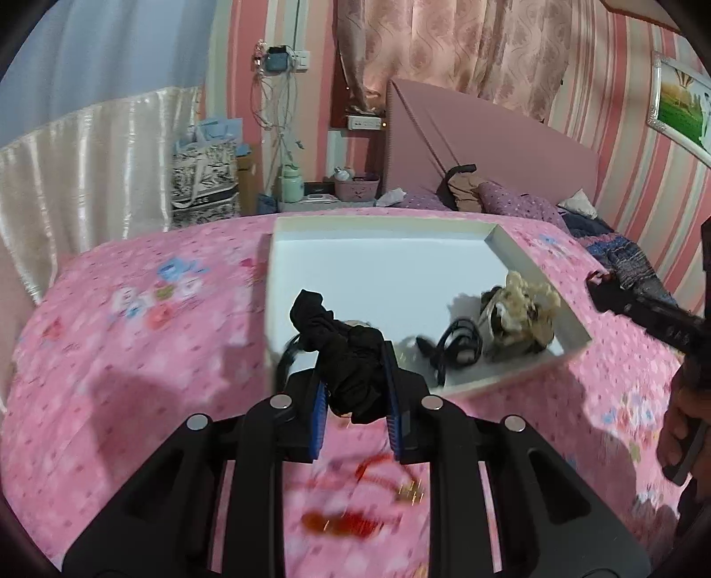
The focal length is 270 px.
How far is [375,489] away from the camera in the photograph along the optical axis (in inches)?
5.57

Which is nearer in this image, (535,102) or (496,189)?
(496,189)

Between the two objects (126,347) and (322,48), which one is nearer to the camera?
(126,347)

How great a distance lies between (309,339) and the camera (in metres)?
0.11

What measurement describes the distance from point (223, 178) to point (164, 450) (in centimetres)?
79.9

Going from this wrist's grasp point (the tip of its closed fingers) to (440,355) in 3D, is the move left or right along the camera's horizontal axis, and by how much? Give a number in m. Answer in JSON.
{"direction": "right", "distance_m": 0.064}

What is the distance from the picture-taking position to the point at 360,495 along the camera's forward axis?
0.14 m

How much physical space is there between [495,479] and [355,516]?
124 millimetres

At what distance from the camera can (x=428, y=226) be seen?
366 millimetres

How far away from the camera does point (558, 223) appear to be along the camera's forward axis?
941mm

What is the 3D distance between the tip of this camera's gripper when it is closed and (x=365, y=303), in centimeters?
14.2

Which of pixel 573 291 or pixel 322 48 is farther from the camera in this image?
pixel 322 48

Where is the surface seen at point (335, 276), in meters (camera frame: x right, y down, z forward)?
(-0.021, -0.008, 0.296)

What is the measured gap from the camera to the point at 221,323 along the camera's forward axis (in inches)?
9.00

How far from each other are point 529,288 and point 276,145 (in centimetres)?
111.1

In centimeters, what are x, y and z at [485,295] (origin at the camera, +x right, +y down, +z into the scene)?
(14.3, 1.3, 27.7)

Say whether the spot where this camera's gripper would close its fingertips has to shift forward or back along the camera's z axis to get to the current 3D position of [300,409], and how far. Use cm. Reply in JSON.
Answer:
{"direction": "back", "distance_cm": 5.5}

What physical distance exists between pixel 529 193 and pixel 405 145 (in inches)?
34.98

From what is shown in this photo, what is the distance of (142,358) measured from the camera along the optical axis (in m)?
0.18

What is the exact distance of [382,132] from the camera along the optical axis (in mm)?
1068

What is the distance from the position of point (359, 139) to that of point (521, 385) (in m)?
1.17

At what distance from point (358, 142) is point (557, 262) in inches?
39.72

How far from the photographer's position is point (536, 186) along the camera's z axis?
4.399 ft

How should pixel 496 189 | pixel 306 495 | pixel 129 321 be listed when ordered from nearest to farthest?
1. pixel 306 495
2. pixel 129 321
3. pixel 496 189

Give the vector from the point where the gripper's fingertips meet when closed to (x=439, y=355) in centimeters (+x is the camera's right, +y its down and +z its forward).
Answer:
(6.4, 1.9, 6.5)

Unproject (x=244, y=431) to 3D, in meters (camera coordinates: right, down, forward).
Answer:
(-0.029, 0.039, 0.061)

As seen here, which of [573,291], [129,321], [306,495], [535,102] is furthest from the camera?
[535,102]
